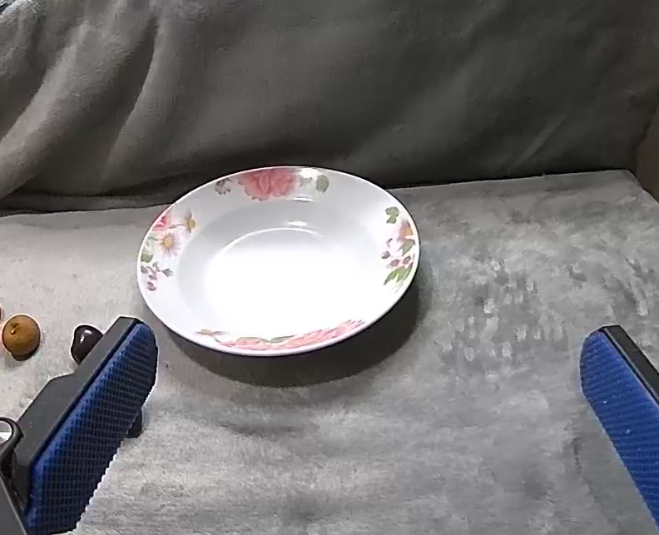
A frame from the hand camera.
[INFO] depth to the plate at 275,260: 35 centimetres.
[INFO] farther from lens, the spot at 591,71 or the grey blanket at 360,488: The spot at 591,71.
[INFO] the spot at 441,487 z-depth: 23 centimetres.
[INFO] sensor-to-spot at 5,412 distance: 26 centimetres.
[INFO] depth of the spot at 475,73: 36 centimetres.
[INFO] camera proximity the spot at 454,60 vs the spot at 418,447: The spot at 418,447.
